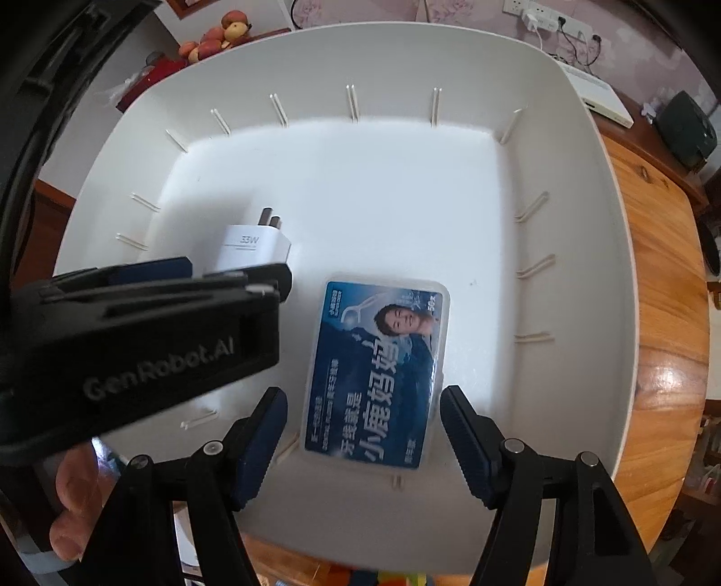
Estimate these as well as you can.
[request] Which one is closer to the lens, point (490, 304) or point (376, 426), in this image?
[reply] point (376, 426)
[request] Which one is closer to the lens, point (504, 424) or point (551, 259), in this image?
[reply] point (551, 259)
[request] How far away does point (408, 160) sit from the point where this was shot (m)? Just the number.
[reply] 0.161
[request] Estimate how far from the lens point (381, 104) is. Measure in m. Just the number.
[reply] 0.153
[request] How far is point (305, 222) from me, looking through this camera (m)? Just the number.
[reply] 0.165
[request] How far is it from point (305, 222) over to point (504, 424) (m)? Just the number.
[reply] 0.168
